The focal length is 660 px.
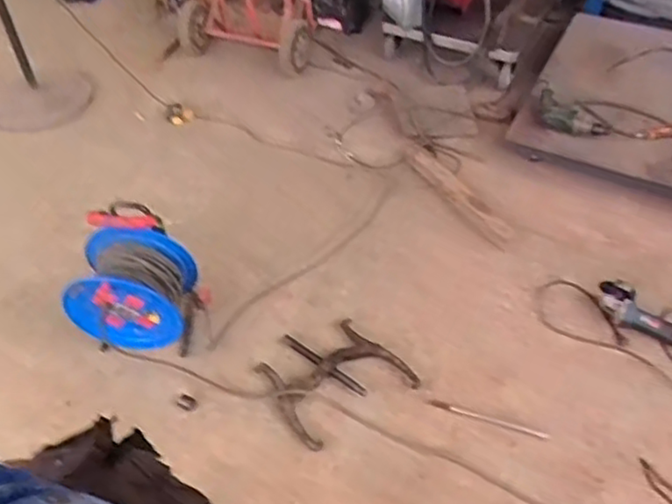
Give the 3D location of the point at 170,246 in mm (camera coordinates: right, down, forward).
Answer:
(-466, -16, 1852)

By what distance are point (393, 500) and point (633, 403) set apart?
74.2 cm

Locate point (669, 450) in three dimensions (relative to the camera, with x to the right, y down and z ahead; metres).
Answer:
(0.880, 0.521, 1.732)

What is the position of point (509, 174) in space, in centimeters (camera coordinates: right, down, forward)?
(72.2, -32.4, 273.9)

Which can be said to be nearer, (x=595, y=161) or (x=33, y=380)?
(x=33, y=380)

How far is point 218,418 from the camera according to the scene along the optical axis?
1.821 metres

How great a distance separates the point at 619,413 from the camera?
5.959 ft

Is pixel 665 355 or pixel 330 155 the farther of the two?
pixel 330 155

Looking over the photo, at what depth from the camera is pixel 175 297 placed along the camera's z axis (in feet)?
6.078

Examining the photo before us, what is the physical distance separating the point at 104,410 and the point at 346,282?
0.825m

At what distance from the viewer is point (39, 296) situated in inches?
84.67

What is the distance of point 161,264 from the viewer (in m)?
1.851

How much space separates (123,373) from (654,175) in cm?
210.9

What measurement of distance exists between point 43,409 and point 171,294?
1.484 ft

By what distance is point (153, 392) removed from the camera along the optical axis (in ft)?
6.084

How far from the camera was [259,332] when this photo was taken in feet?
7.008

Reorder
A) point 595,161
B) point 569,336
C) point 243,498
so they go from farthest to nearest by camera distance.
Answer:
point 595,161
point 569,336
point 243,498

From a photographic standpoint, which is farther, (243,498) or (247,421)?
(247,421)

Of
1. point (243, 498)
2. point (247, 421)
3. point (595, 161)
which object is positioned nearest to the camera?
point (243, 498)

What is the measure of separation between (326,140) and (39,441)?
5.698 feet

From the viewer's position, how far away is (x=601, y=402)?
1.843 metres

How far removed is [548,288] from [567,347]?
0.821 feet

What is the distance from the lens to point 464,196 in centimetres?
257.9
